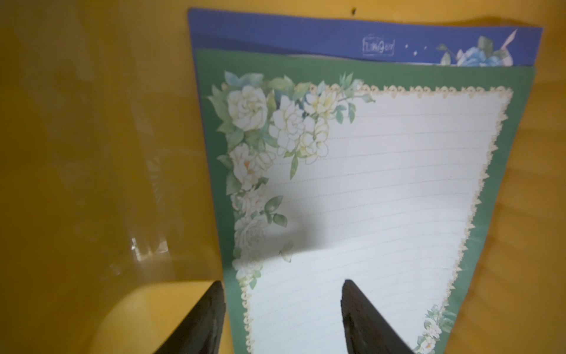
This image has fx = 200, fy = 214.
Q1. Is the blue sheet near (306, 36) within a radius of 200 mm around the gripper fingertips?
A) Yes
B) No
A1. A

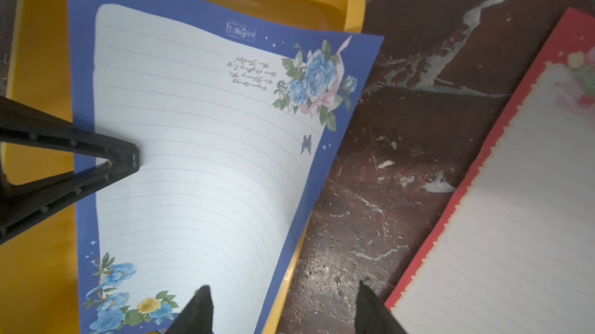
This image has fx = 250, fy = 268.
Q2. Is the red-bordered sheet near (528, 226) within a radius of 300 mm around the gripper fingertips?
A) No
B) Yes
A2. B

